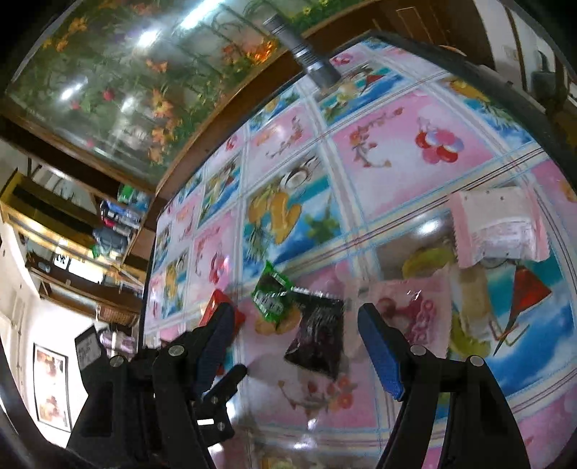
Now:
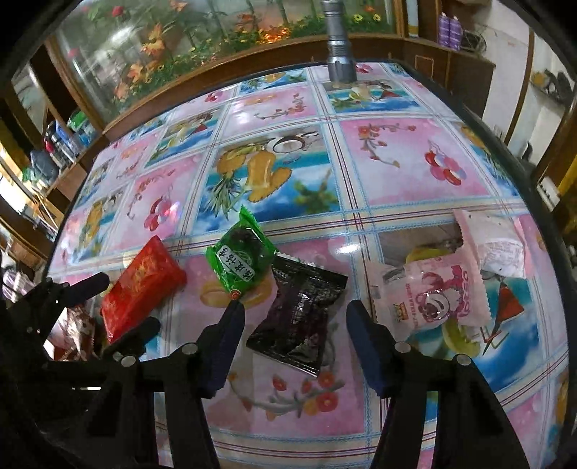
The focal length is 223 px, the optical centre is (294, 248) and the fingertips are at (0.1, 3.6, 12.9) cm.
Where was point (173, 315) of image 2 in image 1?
[240, 346]
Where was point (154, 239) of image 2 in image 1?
[215, 292]
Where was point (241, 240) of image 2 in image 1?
[268, 284]
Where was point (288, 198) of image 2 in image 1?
[302, 234]
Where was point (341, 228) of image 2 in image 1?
[343, 252]
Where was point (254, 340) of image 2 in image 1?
[289, 356]
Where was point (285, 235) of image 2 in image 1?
[303, 269]
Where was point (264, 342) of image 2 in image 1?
[295, 358]
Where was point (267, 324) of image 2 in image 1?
[295, 344]
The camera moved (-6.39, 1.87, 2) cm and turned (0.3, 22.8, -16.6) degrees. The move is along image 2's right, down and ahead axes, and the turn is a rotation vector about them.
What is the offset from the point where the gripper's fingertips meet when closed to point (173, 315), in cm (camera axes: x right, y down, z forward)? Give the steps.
In image 1: (240, 346)
Lens distortion: too large to triangulate
Depth ≈ 14.4 cm
Right of the camera ≈ -9.1 cm
Down from the camera ≈ 5.0 cm
From the fingertips = (right, down, depth) - fingertips = (-9.1, 5.0, 14.4) - (0.1, 3.6, 12.9) = (-9.2, 1.4, 1.5) cm
If I closed now, would that point be between the fingertips? no
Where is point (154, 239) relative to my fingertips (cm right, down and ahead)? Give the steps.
In image 1: (215, 292)
Lens distortion: too large to triangulate
Depth ≈ 16.6 cm
Right of the camera ≈ -12.2 cm
Down from the camera ≈ -0.8 cm
From the fingertips = (right, down, depth) - fingertips = (-12.2, -0.8, 16.6) - (0.1, 3.6, 12.9) = (-12.3, -4.4, 3.7) cm
If I closed now, would that point be between the fingertips? no
